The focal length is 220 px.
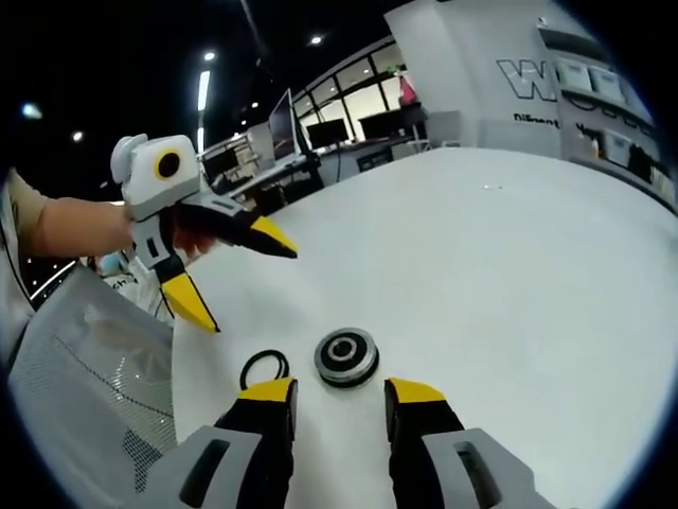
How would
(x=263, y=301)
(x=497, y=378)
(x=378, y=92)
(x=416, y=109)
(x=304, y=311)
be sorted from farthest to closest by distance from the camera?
(x=378, y=92)
(x=416, y=109)
(x=263, y=301)
(x=304, y=311)
(x=497, y=378)

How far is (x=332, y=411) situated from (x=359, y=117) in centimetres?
390.1

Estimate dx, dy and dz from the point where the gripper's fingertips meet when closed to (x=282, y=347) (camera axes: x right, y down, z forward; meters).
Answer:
(-0.055, 0.006, 0.055)

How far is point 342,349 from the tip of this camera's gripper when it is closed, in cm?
1.7

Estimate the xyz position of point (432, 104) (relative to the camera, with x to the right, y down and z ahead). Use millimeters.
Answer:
(902, -1626, 1643)

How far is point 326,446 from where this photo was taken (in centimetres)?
10.2

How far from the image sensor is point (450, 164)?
555 mm

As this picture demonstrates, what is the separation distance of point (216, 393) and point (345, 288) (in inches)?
6.27

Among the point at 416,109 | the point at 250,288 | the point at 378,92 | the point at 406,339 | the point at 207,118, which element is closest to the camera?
the point at 406,339

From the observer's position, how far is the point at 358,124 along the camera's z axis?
3156 millimetres

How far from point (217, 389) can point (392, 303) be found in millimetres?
172

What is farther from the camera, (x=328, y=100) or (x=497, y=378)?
(x=328, y=100)

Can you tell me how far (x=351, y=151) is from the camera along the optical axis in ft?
6.008

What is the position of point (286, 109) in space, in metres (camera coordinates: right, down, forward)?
(-0.175, -0.505, 0.567)

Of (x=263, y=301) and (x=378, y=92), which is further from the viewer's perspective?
(x=378, y=92)

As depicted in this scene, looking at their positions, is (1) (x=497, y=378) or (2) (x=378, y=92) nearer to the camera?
(1) (x=497, y=378)

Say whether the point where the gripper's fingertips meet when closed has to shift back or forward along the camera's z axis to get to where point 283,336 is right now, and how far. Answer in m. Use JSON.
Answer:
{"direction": "forward", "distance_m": 0.064}

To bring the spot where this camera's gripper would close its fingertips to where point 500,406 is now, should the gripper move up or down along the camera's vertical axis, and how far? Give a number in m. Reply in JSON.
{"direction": "down", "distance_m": 0.019}

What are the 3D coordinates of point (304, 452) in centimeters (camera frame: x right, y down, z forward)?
(-2.2, 11.0, 10.0)

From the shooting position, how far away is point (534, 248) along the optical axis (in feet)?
0.594

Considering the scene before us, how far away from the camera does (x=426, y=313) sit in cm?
16.8

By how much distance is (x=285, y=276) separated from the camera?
0.912 feet

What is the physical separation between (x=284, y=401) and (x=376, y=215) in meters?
0.323

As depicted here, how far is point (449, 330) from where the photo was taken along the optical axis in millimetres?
147

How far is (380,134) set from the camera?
2.632 m

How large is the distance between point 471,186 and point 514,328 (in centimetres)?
35.3

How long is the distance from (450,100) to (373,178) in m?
1.838
